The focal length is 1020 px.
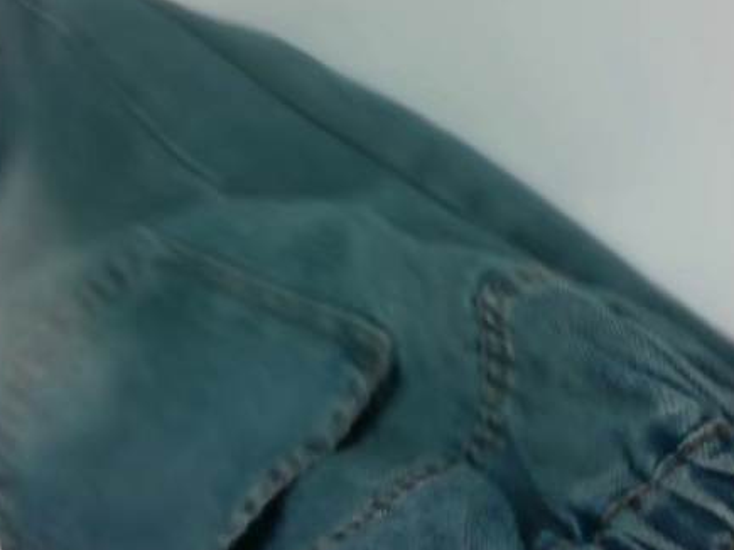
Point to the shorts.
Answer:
(206, 355)

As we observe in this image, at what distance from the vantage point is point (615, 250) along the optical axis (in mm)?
353

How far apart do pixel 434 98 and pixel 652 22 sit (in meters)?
0.09

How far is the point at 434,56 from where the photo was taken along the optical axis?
43.3 centimetres

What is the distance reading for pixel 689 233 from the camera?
35.1cm

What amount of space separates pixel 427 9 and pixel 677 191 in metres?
0.15

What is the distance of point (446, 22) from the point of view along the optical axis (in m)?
0.44

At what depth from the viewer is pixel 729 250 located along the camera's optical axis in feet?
1.13

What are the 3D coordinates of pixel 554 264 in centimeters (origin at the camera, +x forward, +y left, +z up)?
(34.6, -6.3, 0.4)

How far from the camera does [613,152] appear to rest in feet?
1.24

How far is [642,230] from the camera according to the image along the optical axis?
1.171ft

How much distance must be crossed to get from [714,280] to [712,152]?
2.10 inches

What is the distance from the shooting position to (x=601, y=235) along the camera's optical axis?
35.9 cm

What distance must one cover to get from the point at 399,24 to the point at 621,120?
0.381ft

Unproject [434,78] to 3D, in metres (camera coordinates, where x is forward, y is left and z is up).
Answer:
(0.425, -0.028, 0.082)
